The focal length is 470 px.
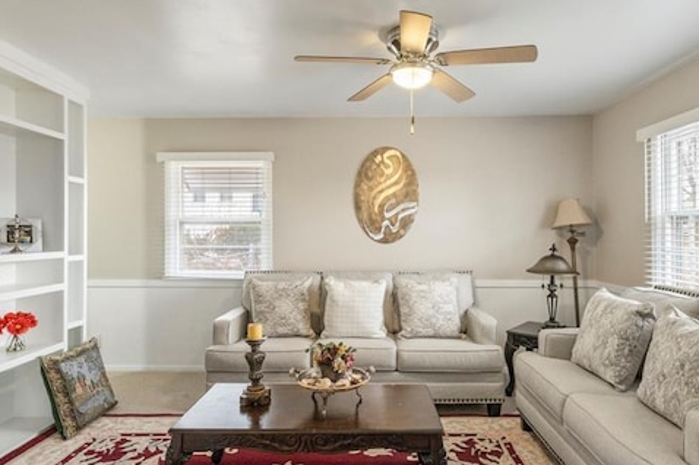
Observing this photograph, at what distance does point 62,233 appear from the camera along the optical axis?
3445 mm

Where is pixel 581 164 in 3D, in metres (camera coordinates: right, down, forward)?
(2.23, -0.65, 4.42)

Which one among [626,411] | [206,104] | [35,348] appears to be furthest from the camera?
[206,104]

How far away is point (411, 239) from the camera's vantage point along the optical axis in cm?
447

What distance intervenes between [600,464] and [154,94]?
3.88m

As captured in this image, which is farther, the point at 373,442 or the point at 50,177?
the point at 50,177

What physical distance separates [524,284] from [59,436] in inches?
152

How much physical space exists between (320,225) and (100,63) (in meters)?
2.19

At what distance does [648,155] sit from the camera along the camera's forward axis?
354 cm

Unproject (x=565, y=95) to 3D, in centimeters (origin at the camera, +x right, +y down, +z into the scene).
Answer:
(178, -112, 378)

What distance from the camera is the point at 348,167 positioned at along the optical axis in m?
4.51

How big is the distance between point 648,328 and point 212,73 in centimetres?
317

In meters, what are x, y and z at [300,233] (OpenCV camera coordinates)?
(-0.46, 0.01, 4.55)

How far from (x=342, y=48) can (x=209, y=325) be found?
2958 mm

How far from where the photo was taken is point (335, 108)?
4.23m

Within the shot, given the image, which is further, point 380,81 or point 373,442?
point 380,81

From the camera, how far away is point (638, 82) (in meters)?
3.46

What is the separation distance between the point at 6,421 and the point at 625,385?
3976mm

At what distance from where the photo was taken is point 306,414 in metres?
2.28

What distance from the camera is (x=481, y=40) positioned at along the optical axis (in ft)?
8.84

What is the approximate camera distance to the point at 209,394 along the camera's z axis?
2623mm

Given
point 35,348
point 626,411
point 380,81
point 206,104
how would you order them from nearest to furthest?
point 626,411 < point 380,81 < point 35,348 < point 206,104

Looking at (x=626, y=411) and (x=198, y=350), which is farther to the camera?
(x=198, y=350)
